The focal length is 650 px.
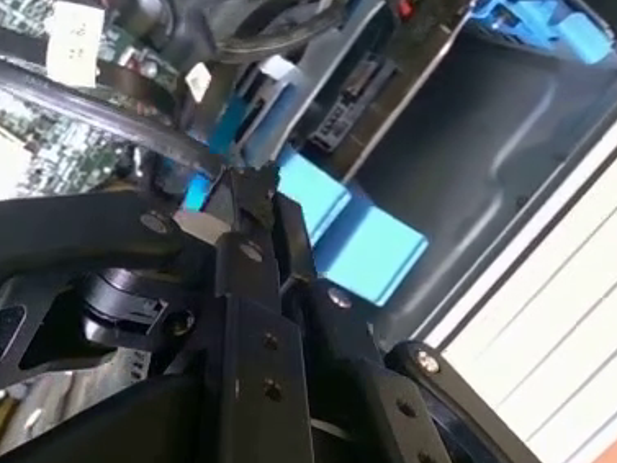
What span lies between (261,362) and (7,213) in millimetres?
42

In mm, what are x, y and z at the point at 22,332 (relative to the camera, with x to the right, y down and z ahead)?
(-41, 15, 88)

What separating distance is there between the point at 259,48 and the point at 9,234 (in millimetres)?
145

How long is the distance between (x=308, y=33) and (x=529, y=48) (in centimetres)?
8.4

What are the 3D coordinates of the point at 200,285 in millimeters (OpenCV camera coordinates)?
(-19, 9, 111)

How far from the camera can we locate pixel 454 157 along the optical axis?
0.244 m

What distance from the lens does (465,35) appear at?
0.289m

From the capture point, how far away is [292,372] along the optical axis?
89mm

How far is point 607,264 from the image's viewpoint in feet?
1.329

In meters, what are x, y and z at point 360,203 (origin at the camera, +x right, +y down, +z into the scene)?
(0.015, -0.008, 0.197)

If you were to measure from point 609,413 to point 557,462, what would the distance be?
4.9cm

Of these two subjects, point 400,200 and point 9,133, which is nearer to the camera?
point 400,200

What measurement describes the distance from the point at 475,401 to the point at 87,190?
24.4 centimetres

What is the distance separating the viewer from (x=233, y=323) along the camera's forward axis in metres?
0.091

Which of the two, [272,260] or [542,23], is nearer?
[272,260]

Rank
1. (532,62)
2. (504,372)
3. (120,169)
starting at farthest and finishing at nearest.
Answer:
(504,372), (120,169), (532,62)

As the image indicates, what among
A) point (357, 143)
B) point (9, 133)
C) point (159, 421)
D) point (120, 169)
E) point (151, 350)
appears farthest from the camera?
point (120, 169)

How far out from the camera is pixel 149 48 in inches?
11.36

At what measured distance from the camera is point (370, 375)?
0.318 feet

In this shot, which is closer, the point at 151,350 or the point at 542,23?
the point at 151,350

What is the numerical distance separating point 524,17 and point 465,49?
80 mm

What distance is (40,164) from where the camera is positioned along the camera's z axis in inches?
11.67

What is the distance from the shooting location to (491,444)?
0.104m
